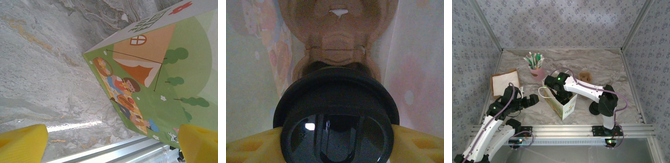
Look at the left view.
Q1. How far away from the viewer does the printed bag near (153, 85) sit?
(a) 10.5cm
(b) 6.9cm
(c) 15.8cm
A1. (c) 15.8cm

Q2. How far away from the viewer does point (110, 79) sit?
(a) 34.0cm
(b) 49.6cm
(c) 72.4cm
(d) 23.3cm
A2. (d) 23.3cm

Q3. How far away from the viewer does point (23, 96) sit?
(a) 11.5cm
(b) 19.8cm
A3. (b) 19.8cm

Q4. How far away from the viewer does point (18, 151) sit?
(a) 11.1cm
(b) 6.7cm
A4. (b) 6.7cm

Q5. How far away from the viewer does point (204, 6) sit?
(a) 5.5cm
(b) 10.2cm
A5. (b) 10.2cm

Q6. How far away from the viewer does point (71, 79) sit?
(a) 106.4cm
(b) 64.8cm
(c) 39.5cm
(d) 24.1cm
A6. (d) 24.1cm

